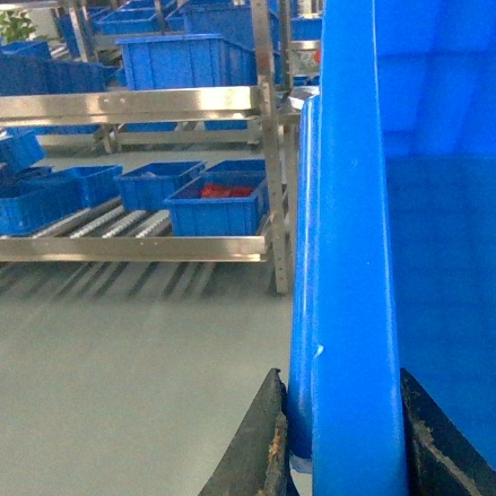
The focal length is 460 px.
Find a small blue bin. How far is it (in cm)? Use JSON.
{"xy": [207, 217], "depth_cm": 173.3}
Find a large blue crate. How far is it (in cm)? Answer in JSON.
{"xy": [157, 61], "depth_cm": 144.9}
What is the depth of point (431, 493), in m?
0.07
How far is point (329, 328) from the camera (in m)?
0.08
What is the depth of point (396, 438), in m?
0.08
